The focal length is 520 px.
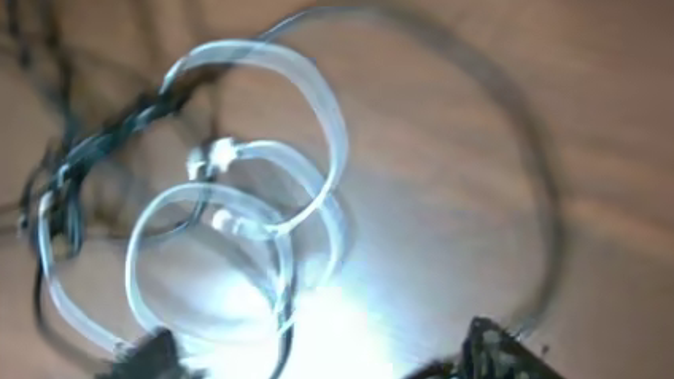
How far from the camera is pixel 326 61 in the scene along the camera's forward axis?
0.939 ft

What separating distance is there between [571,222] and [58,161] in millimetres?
315

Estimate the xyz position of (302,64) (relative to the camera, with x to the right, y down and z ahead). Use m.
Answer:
(-0.019, -0.070, 0.289)

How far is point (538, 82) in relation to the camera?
0.264m

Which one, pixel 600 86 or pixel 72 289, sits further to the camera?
pixel 72 289

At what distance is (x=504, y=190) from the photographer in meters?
0.276

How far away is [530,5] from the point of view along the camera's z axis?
260 mm

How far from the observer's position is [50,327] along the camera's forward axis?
1.169ft

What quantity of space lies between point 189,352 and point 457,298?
17.5cm

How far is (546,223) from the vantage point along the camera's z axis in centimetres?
27.4

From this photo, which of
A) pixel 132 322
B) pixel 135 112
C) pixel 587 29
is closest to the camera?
pixel 587 29

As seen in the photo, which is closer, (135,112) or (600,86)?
(600,86)

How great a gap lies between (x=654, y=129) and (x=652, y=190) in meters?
0.030

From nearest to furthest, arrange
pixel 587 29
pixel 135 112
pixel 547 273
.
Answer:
pixel 587 29, pixel 547 273, pixel 135 112

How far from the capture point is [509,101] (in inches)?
10.58

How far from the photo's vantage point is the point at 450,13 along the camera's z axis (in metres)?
0.269

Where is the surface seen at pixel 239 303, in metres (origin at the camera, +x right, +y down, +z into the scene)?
(-0.061, 0.071, 0.320)

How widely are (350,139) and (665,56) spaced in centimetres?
15.7

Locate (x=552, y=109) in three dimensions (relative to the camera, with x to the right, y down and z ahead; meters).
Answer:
(0.108, -0.040, 0.265)

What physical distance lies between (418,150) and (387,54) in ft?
0.177

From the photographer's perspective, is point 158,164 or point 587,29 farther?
point 158,164

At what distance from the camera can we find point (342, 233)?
299mm

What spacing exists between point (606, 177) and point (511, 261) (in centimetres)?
6.3
